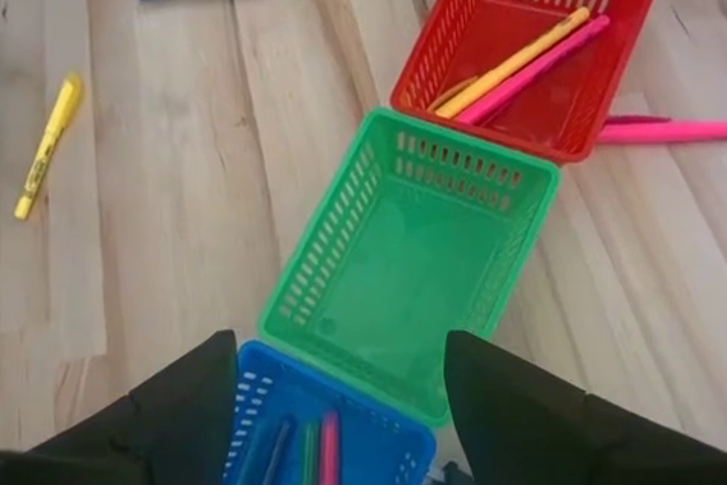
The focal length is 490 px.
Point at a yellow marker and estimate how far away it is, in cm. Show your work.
Pixel: (69, 96)
Edge pixels: (22, 218), (78, 75)
Apparent size = √((78 − 22)² + (218 − 75)²) = 154 px
Real size ≈ 13.4 cm
Distance = focal length × real size ÷ apparent size = 490 × 13.4 ÷ 154 = 42.6 cm
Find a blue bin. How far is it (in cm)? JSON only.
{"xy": [282, 389], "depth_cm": 31.7}
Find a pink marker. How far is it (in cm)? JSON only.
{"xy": [500, 96], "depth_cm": 32.7}
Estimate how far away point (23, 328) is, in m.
0.380
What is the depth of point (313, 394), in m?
0.306
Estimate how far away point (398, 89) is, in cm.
29.5
